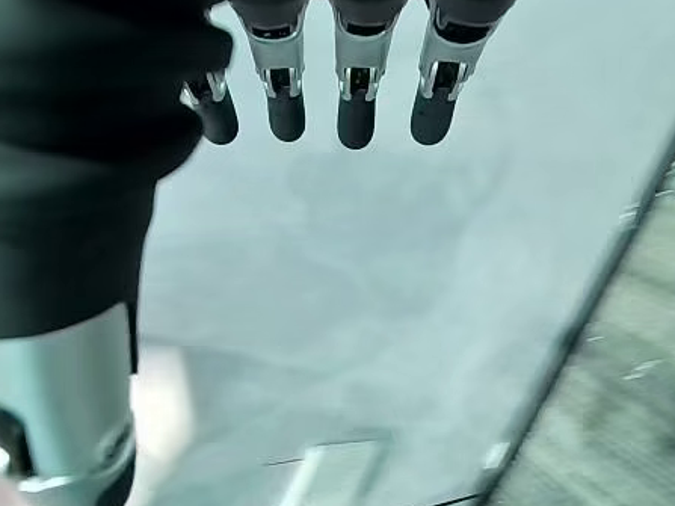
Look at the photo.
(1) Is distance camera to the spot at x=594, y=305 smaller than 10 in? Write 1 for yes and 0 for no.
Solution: 0
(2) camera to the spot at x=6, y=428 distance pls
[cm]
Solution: around 6.7 cm
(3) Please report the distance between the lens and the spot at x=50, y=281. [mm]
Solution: around 59 mm
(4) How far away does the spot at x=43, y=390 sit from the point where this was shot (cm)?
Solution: around 6.5 cm
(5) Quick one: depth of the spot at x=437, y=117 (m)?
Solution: around 0.160 m
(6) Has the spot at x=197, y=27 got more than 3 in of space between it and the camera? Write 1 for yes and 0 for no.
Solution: 0
